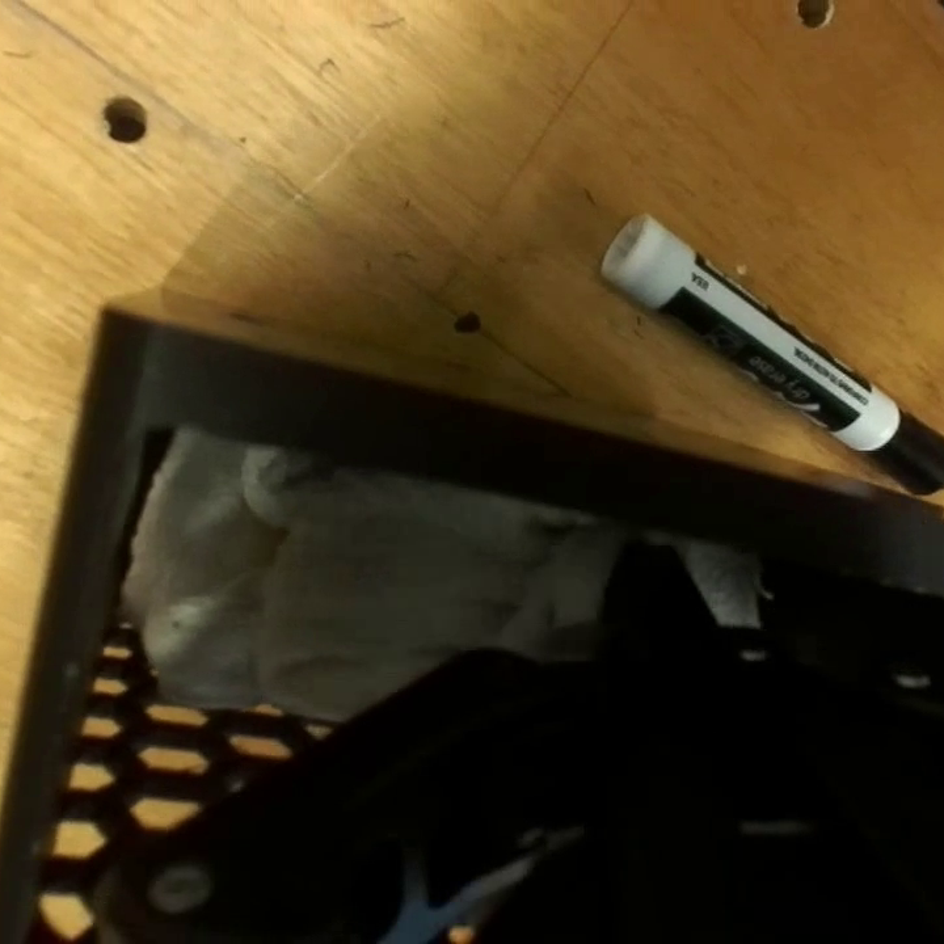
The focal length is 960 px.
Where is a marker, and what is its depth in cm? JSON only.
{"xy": [782, 361], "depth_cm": 24.6}
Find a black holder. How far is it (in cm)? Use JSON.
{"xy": [473, 447], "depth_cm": 10.7}
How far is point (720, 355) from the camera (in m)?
0.25
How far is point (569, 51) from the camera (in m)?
0.23
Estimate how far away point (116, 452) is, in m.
0.10
